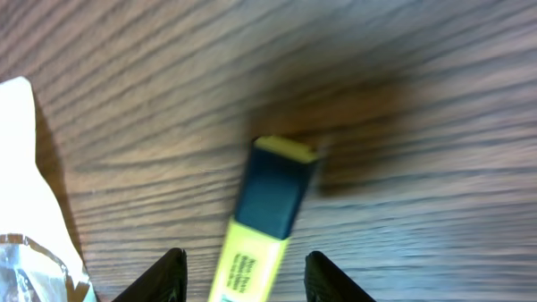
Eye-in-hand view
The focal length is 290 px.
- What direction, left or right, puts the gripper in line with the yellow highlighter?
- right
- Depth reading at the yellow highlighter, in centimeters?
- ~9.8 centimeters
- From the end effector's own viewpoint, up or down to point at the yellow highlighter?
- up
